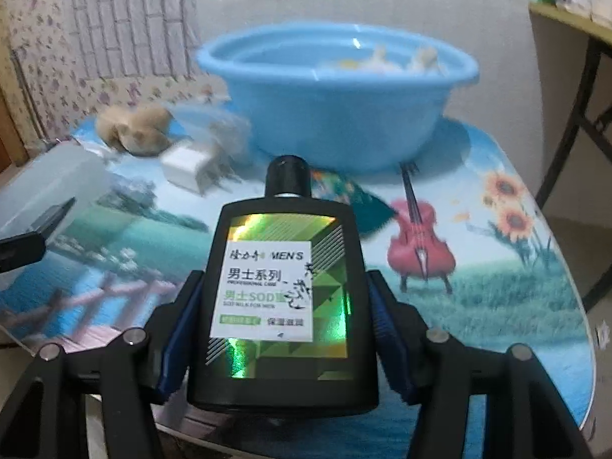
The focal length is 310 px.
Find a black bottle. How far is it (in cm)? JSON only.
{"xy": [284, 326], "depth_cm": 8.8}
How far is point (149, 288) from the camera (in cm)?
16.6
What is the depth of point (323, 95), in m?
0.18
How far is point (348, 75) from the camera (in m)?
0.16
